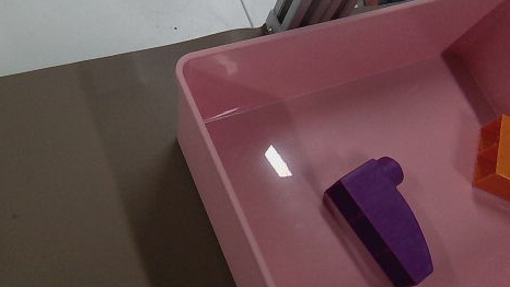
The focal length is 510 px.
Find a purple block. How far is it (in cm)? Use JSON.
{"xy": [366, 196], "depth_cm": 38.8}
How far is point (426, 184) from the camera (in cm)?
44.2
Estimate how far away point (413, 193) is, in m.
0.435
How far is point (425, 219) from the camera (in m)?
0.428
